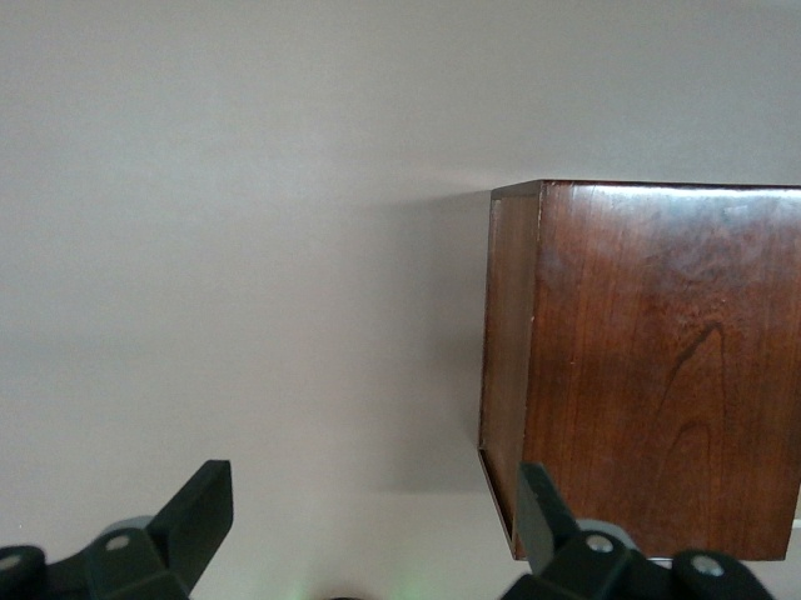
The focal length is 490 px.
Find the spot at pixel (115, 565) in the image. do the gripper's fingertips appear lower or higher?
higher
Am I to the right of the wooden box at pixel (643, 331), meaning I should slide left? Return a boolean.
false
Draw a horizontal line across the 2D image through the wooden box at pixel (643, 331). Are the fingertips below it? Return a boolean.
true
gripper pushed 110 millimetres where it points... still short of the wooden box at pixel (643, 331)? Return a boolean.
true
